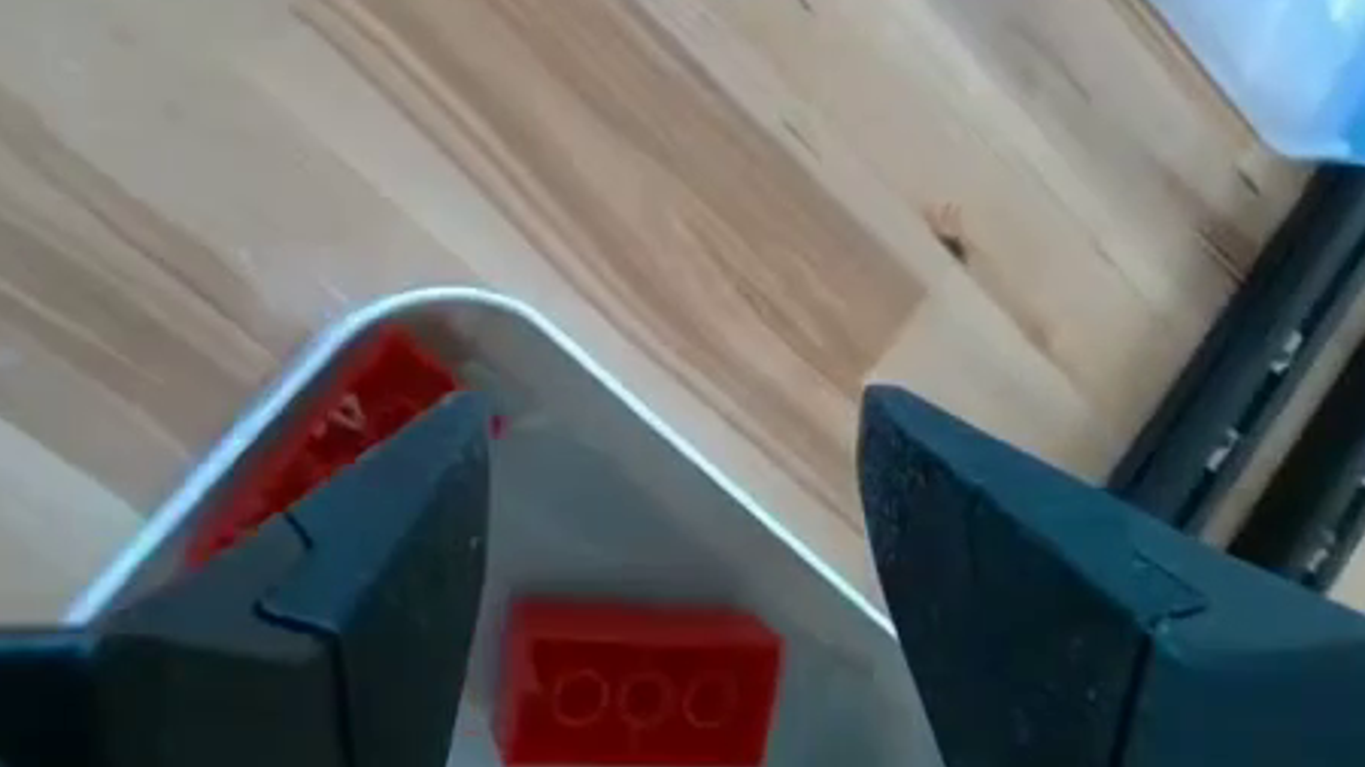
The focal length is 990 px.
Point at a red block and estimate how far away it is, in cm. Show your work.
Pixel: (638, 683)
Opposite edges: (502, 685), (778, 685)
Apparent size = 778 - 502 = 276 px
Real size: about 6.8 cm
Distance from the camera = focal length * real size / apparent size = 990 * 6.8 / 276 = 24.4 cm
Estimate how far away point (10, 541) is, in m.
0.21
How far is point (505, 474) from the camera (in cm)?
23.9
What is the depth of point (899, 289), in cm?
27.1
